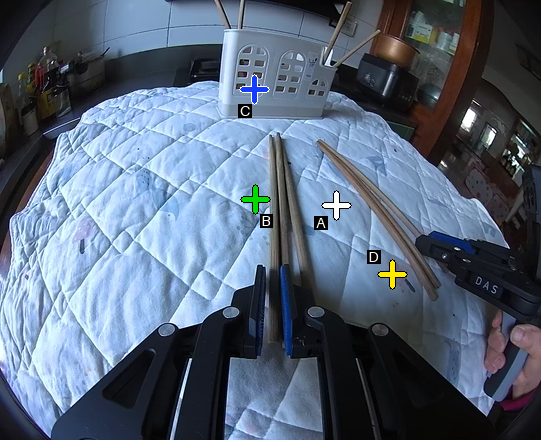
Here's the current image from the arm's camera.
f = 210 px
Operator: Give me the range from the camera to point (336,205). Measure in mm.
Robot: 193
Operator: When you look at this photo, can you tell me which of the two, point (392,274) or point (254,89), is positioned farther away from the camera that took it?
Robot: point (254,89)
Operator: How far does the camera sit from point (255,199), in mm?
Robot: 180
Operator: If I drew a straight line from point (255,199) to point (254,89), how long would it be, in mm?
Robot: 200
